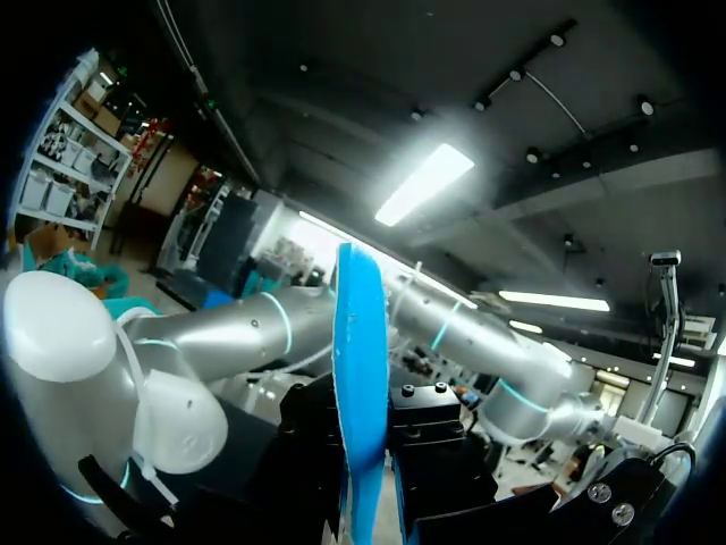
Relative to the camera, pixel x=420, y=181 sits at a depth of 7 feet.
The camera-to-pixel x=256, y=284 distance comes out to 7 feet.
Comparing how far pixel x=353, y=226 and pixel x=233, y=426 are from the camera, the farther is pixel x=353, y=226.
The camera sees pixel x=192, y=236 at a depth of 10 feet.
